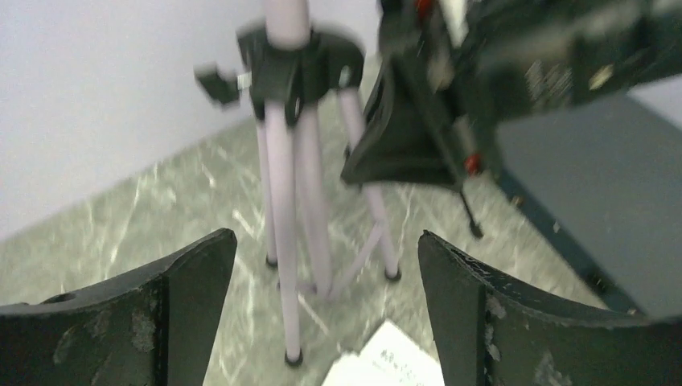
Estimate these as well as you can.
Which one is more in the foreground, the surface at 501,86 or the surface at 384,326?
The surface at 501,86, it seems.

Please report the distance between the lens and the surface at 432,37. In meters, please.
Roughly 0.136 metres.

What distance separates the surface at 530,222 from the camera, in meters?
About 0.466 metres.

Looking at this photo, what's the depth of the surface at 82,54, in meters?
0.402 metres.

